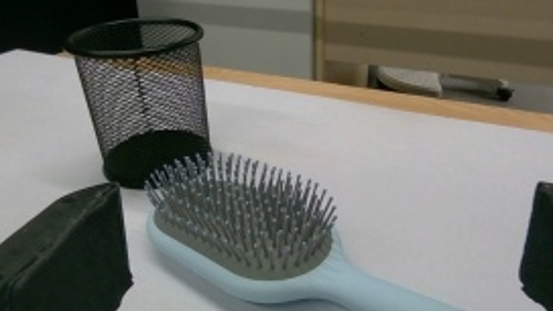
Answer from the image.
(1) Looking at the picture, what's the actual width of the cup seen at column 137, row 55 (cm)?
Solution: 7.8
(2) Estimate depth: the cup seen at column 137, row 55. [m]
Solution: 0.260
